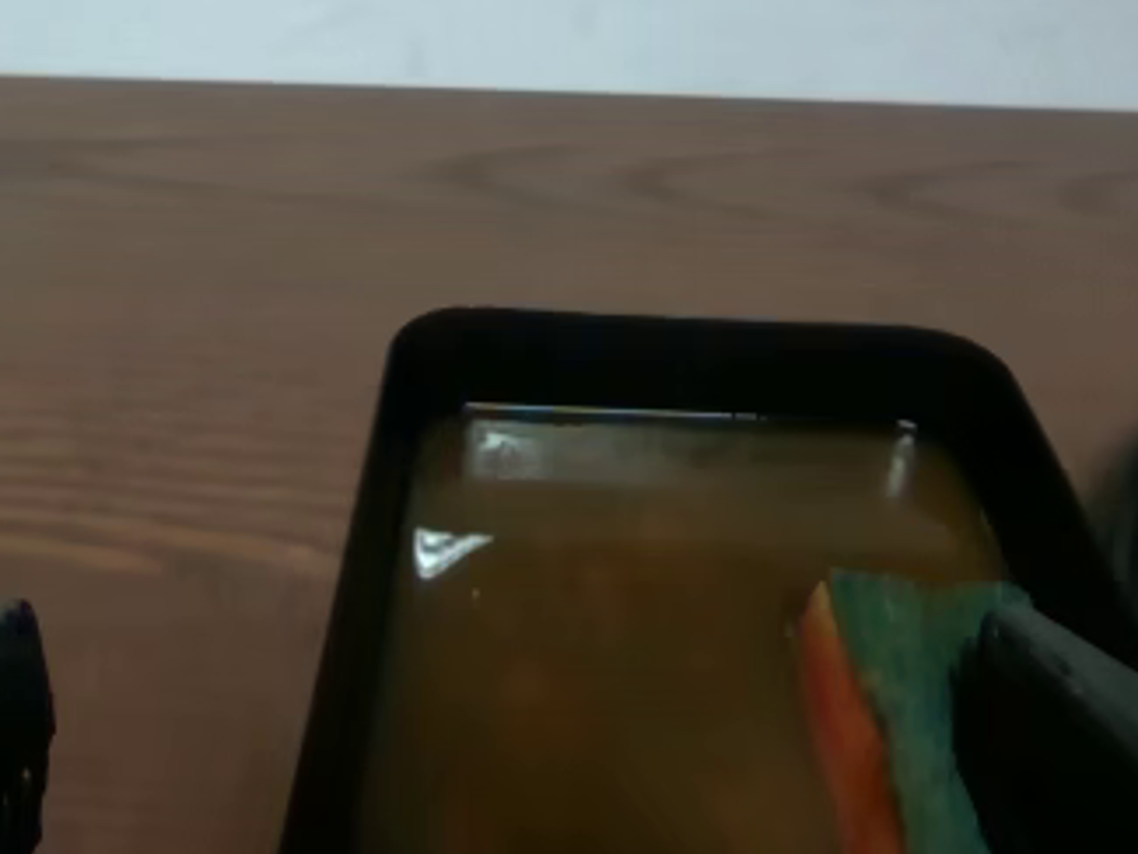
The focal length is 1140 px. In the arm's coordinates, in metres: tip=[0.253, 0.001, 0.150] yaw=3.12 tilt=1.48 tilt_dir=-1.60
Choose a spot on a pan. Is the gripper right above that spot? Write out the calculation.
Pan: at (709, 348)
Going straight down, the gripper lands: below the picture
Error right in the picture ≈ 0.069 m
Error up in the picture ≈ 0.226 m
Picture right, in the arm's axes = (cos(yaw), sin(yaw)) = (cos(3.12), sin(3.12)) = (-1.000, 0.022)
Picture up, in the arm's axes = (-sin(yaw), cos(yaw)) = (-0.022, -1.000)
Move = error right × picture right + error up × picture up = 0.069 × (-1.000, 0.022) + 0.226 × (-0.022, -1.000) = (-0.074, -0.224) m
Target = tip + move = (0.253, 0.001) + (-0.074, -0.224) = (0.179, -0.223) m
Distance to move = √((-0.074)² + (-0.224)²) = 0.236 m
Lined up (within 0.02 m)? 0.236 ≥ 0.02, so no
